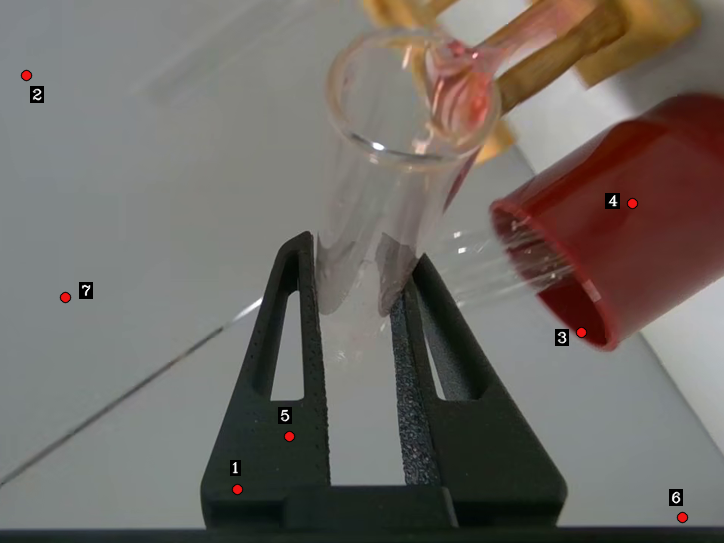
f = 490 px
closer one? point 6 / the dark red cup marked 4 the dark red cup marked 4
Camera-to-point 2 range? approximately 38.5 centimetres
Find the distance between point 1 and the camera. approximately 6.7 centimetres
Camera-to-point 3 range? approximately 24.1 centimetres
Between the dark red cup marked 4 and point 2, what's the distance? approximately 45.6 centimetres
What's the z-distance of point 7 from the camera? approximately 41.5 centimetres
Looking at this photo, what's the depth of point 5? approximately 7.5 centimetres
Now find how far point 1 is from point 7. approximately 43.0 centimetres
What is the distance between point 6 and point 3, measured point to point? approximately 34.5 centimetres
